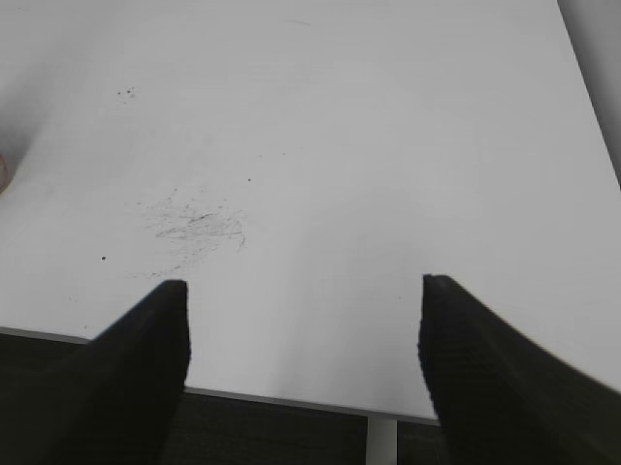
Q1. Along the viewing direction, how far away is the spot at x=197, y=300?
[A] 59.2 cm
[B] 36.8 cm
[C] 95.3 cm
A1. [B]

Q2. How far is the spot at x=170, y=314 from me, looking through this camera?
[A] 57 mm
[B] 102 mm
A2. [B]

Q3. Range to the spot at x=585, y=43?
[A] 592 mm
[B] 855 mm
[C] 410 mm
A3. [A]

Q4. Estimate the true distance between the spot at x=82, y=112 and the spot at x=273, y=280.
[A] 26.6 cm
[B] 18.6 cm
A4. [A]

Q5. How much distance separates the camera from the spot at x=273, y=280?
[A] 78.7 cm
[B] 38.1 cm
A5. [B]

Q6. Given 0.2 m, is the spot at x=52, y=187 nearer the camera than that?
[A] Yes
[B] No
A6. [B]

